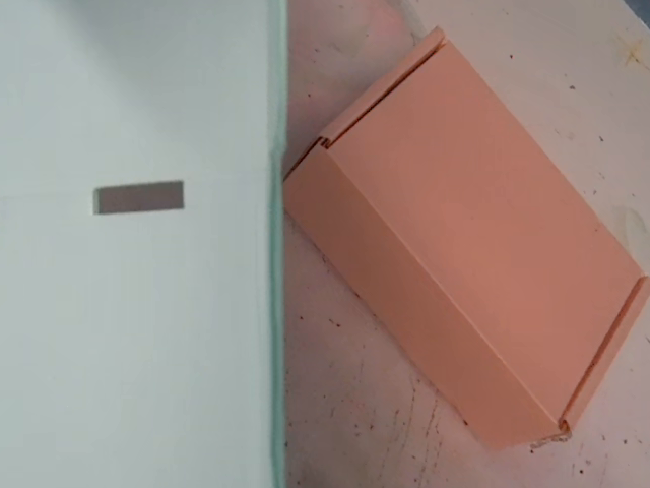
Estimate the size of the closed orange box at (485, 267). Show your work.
Actual size ~ 15.2 cm
Endpoints: (350, 107), (592, 394)
Size in pixels = sqrt((592 - 350)**2 + (394 - 107)**2) = 375 px
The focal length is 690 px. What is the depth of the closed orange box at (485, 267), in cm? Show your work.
Distance = focal length * actual size / size in pixels = 690 * 15.2 / 375 = 28.0 cm
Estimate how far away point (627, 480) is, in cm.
34.1
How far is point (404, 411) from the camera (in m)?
0.302
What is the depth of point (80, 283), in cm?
12.8
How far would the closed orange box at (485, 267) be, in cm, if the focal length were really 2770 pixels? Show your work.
Distance = focal length * actual size / size in pixels = 2770 * 15.2 / 375 = 112.3 cm
